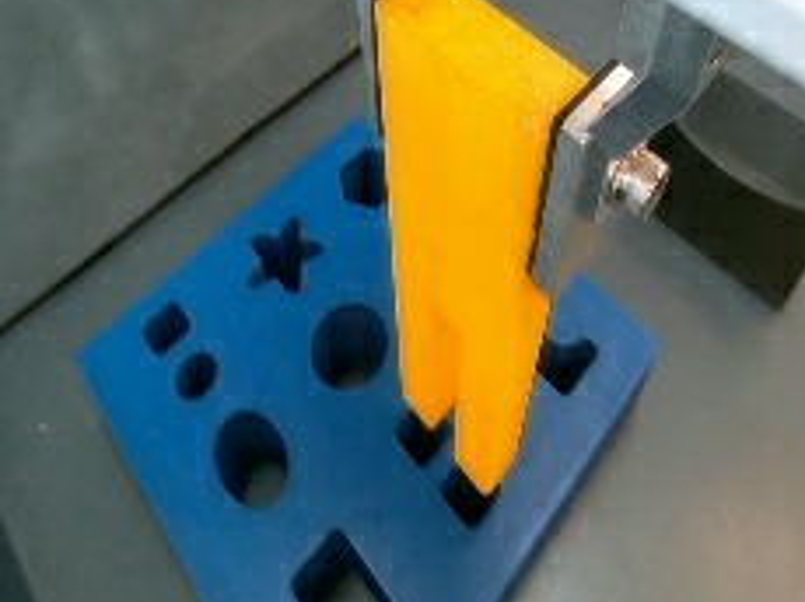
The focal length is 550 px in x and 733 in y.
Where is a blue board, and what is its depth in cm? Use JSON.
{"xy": [253, 400], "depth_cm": 28.2}
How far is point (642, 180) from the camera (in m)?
0.111
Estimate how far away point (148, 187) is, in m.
0.404
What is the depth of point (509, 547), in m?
0.247
